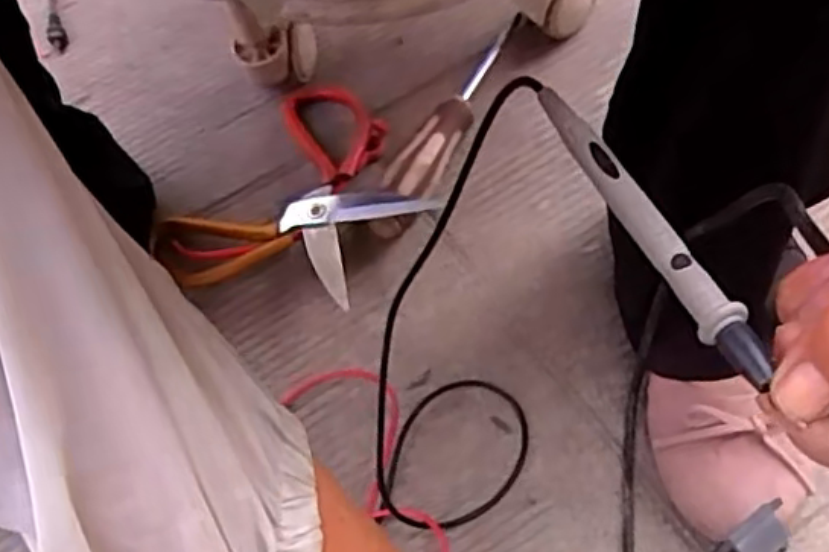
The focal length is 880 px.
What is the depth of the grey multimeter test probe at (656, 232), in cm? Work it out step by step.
Edge pixels: (538, 100), (771, 376)
Physical size parallel to the image plane ≈ 10.7 cm
Size in the image = √((771 - 538)² + (376 - 100)²) = 361 px
Distance = focal length · physical size / size in the image = 880 · 10.7 / 361 = 26.1 cm
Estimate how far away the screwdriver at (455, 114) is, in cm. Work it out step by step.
Edge pixels: (519, 17), (379, 237)
Physical size parallel to the image plane ≈ 17.9 cm
Size in the image = √((519 - 379)² + (237 - 17)²) = 261 px
Distance = focal length · physical size / size in the image = 880 · 17.9 / 261 = 60.4 cm
